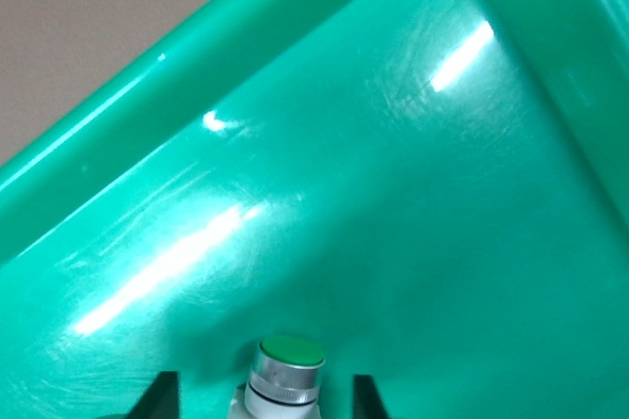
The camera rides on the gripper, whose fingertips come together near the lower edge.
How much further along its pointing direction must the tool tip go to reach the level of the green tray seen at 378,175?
0.6 cm.
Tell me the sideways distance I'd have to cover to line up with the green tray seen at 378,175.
Right 4.5 cm.
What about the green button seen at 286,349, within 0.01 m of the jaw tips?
No.
